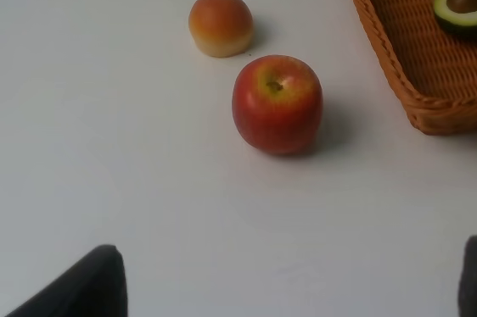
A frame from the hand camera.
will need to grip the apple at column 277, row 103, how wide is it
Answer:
about 7.7 cm
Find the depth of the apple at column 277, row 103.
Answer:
about 42.3 cm
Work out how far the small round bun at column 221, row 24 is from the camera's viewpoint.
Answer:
about 52.4 cm
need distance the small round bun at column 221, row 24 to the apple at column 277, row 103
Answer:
about 14.4 cm
